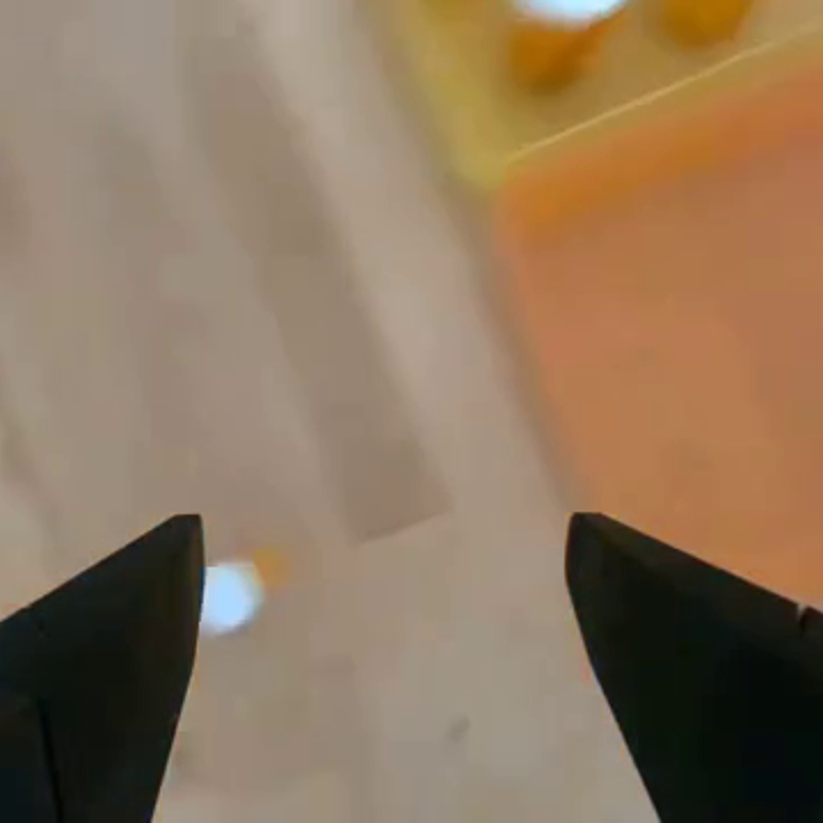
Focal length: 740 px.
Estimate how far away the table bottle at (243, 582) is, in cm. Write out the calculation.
Real size ~ 2.6 cm
Opposite edges: (243, 558), (243, 627)
Size in pixels = 627 - 558 = 69 px
Distance = focal length * real size / size in pixels = 740 * 2.6 / 69 = 27.9 cm
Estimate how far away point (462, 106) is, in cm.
34.2
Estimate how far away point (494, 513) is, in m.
0.332
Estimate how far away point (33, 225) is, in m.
0.371
